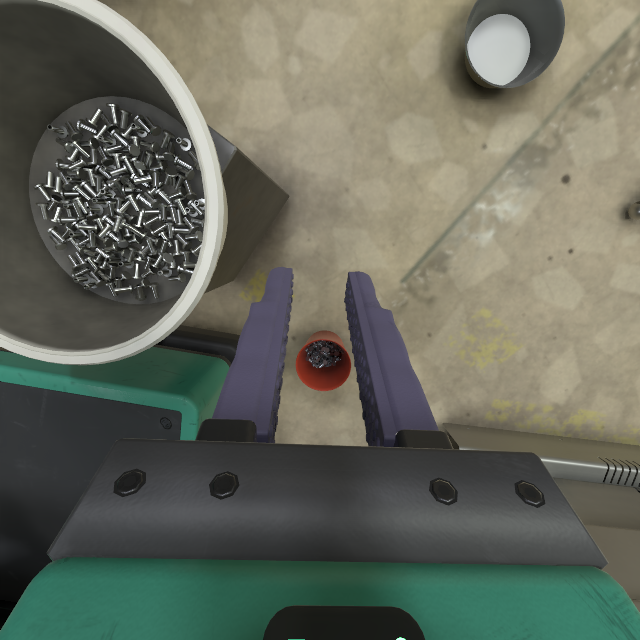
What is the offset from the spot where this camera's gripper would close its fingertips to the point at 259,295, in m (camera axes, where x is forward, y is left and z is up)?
(0.334, 0.092, 0.019)

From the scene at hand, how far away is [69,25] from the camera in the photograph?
150 mm

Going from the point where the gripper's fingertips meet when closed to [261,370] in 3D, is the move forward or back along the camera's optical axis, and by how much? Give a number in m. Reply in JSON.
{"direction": "back", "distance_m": 0.073}

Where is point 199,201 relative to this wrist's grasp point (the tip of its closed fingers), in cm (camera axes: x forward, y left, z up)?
(4.1, 7.6, 5.7)

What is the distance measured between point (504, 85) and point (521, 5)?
0.080 m

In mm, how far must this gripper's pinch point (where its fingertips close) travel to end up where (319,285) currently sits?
328

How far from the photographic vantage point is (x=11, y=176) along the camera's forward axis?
0.208m

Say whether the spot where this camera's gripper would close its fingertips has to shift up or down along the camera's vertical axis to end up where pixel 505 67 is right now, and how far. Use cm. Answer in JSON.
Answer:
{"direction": "up", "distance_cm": 30.0}

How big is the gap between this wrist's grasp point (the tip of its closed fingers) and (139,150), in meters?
0.149

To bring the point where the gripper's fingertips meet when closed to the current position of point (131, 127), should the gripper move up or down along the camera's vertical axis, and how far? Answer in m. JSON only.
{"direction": "up", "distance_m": 0.098}

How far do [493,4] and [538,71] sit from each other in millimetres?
96

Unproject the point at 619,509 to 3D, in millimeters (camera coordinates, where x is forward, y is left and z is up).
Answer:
(419, -380, -241)

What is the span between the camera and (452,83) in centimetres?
42.3

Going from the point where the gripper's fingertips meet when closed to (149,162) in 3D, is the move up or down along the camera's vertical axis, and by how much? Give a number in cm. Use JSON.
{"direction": "up", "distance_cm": 8.2}

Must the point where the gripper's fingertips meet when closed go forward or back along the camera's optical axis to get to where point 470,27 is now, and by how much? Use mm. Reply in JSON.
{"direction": "forward", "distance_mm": 223}

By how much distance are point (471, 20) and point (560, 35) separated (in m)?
0.101

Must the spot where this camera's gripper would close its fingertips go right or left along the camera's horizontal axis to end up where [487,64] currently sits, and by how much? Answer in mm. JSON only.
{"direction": "right", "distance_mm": 211}

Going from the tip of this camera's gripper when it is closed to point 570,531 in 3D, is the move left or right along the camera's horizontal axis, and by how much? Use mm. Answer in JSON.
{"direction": "right", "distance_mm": 40}

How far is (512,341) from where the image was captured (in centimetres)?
50.3

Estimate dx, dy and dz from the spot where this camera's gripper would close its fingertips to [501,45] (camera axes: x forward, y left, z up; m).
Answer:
(0.243, -0.226, 0.323)
